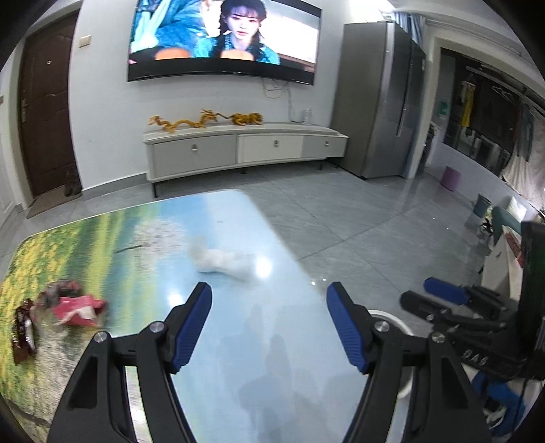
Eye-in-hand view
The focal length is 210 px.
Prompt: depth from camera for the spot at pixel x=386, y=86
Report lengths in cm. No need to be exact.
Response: 132

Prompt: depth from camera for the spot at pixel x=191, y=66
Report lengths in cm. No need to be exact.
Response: 104

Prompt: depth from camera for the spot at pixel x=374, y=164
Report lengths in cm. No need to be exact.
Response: 183

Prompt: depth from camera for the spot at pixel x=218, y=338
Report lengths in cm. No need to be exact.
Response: 19

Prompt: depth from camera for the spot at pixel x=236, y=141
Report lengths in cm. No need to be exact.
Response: 135

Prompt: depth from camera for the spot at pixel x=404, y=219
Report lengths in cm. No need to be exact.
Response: 137

